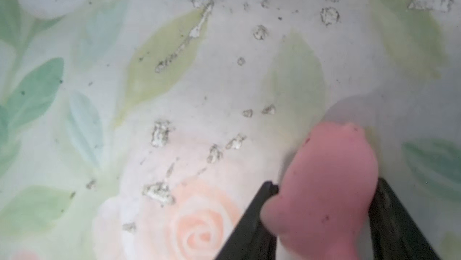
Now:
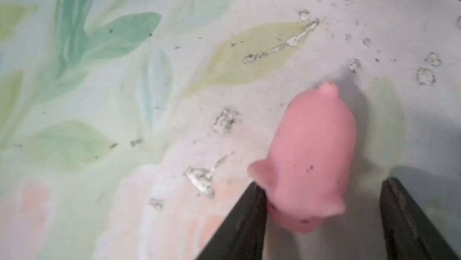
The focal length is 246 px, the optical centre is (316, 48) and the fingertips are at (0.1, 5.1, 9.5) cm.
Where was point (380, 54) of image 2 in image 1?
[281, 11]
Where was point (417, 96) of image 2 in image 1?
[326, 38]
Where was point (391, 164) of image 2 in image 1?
[320, 112]
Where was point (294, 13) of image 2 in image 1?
[187, 2]
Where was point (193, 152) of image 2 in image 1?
[143, 172]
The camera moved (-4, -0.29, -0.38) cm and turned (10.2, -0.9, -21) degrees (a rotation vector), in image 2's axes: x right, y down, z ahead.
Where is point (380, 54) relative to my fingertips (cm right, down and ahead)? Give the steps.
In image 1: (281, 11)
Lens distortion: small
Without the rotation = (281, 11) rotated by (-10.2, 0.9, 21) degrees = (293, 45)
Shift in x = 293 - 380 = -87 px
Pixels from centre = 293 - 316 = -23 px
Depth = (focal length * move right - pixels from centre * move ahead) / shift = (246 * (-4) - (-23) * (-0.38)) / (-87) = (-984 - 8.74) / (-87) = -992.74 / (-87) = 11.4 cm
Right of the camera = (x - centre x) * depth / focal length = (380 - 316) * 11.4 / 246 = 3.0 cm
Down from the camera = (y - centre y) * depth / focal length = (54 - 48) * 11.4 / 246 = 0.3 cm
Offset = (right, down, depth) - fingertips = (3.0, 0.3, 11.4) - (0.1, 5.1, 9.5) = (2.9, -4.8, 1.9) cm
Would the fingertips close on that exact spot? no
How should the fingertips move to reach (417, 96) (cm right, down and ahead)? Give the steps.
In image 1: (326, 38)
Lens distortion: small
Without the rotation = (326, 38) rotated by (-10.2, 0.9, 21) degrees = (325, 86)
Shift in x = 325 - 417 = -92 px
Pixels from centre = 325 - 316 = 9 px
Depth = (focal length * move right - pixels from centre * move ahead) / shift = (246 * (-4) - 9 * (-0.38)) / (-92) = (-984 - (-3.42)) / (-92) = -980.58 / (-92) = 10.7 cm
Right of the camera ≈ 4.4 cm
Down from the camera ≈ 1.9 cm
Offset = (right, down, depth) - fingertips = (4.4, 1.9, 10.7) - (0.1, 5.1, 9.5) = (4.3, -3.2, 1.2) cm
Would the fingertips close on that exact spot? no
